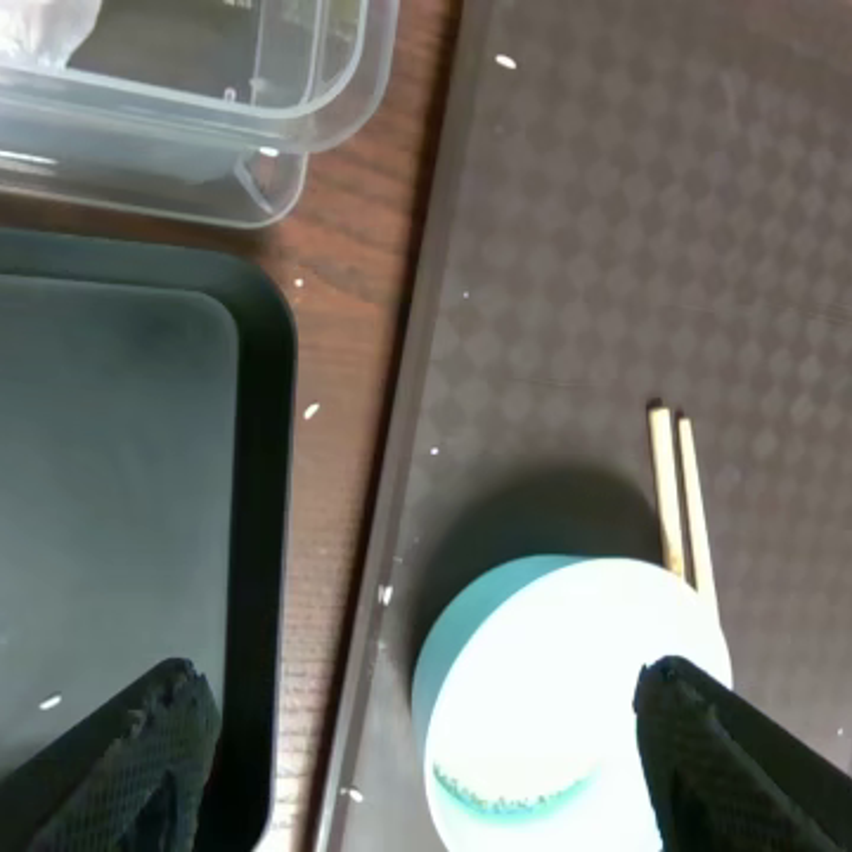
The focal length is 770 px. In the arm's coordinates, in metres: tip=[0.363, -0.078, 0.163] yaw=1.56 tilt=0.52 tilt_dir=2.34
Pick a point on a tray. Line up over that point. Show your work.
Tray: at (734, 185)
Spot straight below the gripper: (217, 480)
Offset right in the image ≈ 0.206 m
Offset up in the image ≈ 0.112 m
Image right, in the arm's axes = (cos(yaw), sin(yaw)) = (cos(1.56), sin(1.56)) = (0.011, 1.000)
Image up, in the arm's axes = (-sin(yaw), cos(yaw)) = (-1.000, 0.011)
Move = offset right × image right + offset up × image up = 0.206 × (0.011, 1.000) + 0.112 × (-1.000, 0.011) = (-0.110, 0.207) m
New position = tip + move = (0.363, -0.078) + (-0.110, 0.207) = (0.253, 0.129) m
Length of the move = √((-0.110)² + 0.207²) = 0.234 m
Already lined up (within 0.02 m)? 0.234 ≥ 0.02, so no
